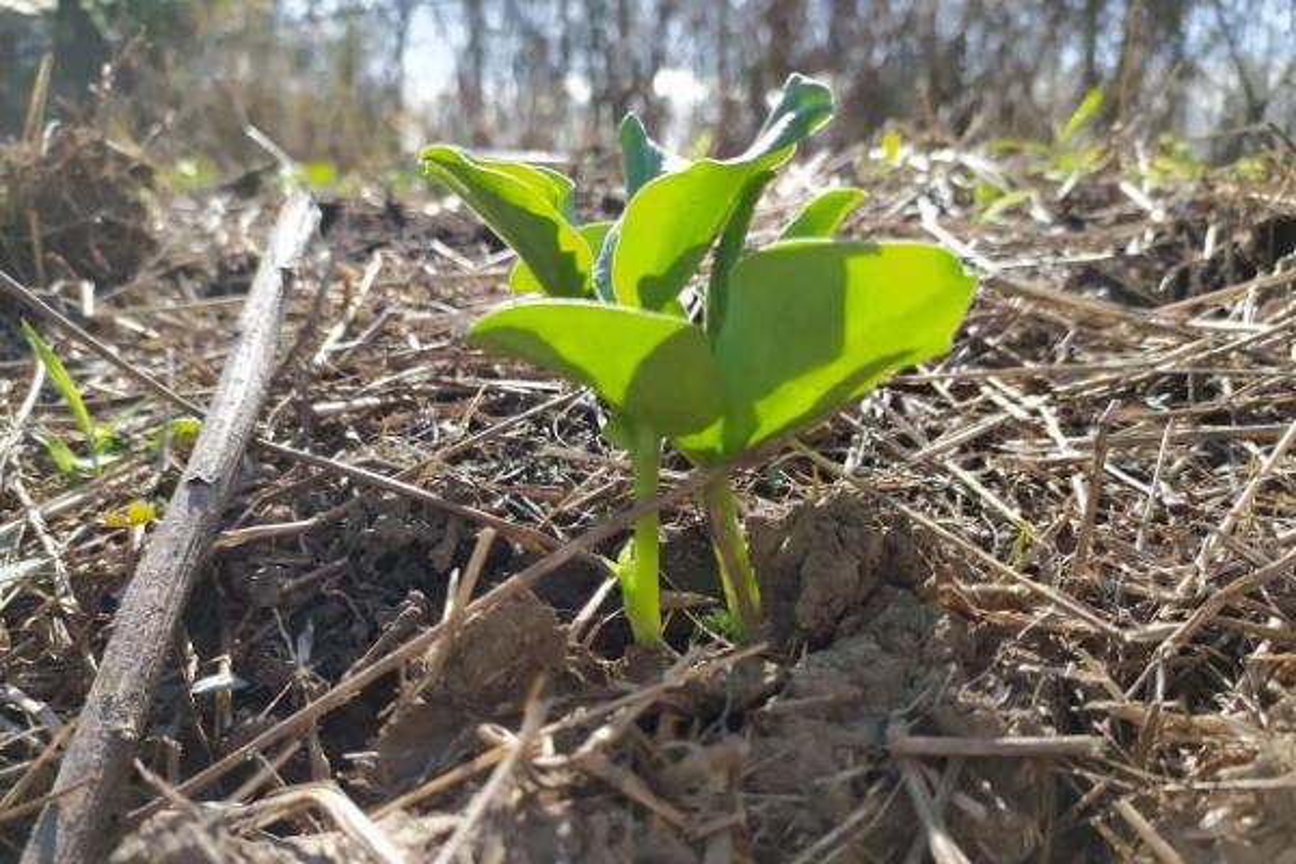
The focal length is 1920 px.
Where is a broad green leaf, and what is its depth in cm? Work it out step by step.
Pixel: (826, 331)
Endpoints: (677, 437), (953, 255)
Span in the image = √((953 − 677)² + (437 − 255)²) = 331 px
Real span ≈ 5.4 cm
Distance = focal length × real span ÷ span in the image = 1920 × 5.4 ÷ 331 = 31.3 cm
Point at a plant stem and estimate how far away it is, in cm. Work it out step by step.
Pixel: (644, 547)
Endpoints: (642, 644), (644, 428)
Span in the image = √((644 − 642)² + (644 − 428)²) = 216 px
Real span ≈ 3.8 cm
Distance = focal length × real span ÷ span in the image = 1920 × 3.8 ÷ 216 = 33.8 cm
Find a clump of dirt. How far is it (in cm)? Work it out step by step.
Pixel: (828, 567)
Endpoints: (761, 590), (910, 536)
Span in the image = √((910 − 761)² + (590 − 536)²) = 158 px
Real span ≈ 2.9 cm
Distance = focal length × real span ÷ span in the image = 1920 × 2.9 ÷ 158 = 35.2 cm
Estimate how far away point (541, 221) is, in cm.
33.0
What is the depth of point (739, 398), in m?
0.321
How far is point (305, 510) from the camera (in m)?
0.419
